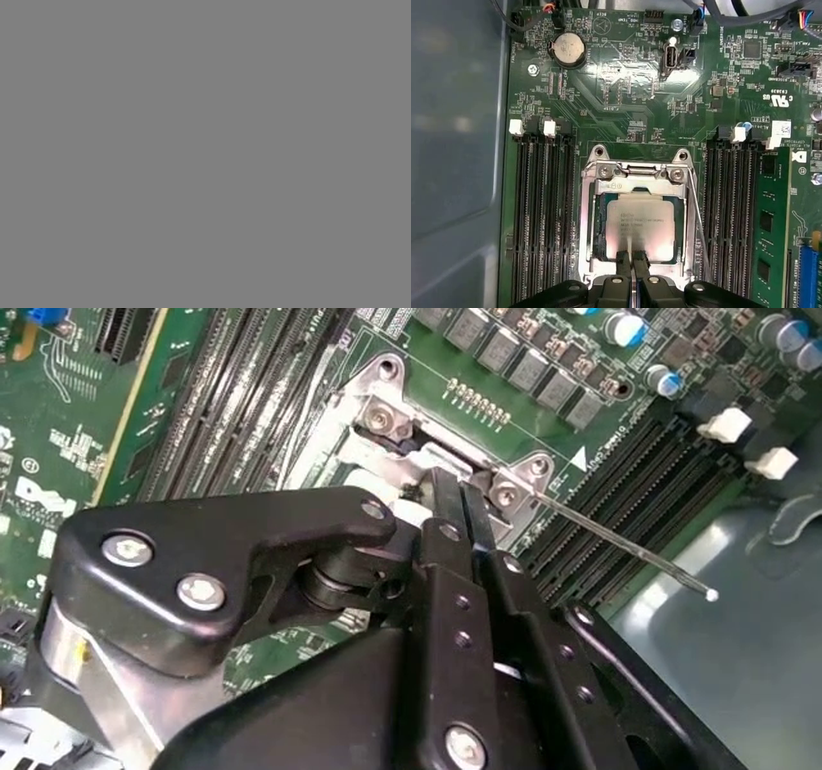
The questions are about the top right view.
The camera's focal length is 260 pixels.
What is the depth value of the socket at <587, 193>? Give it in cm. About 16.6cm
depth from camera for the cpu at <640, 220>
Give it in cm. About 16.1cm
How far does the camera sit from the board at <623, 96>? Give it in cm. About 16.9cm
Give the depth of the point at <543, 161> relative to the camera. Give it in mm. About 166mm
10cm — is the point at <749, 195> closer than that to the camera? No
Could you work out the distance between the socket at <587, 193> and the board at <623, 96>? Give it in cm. About 6.8cm
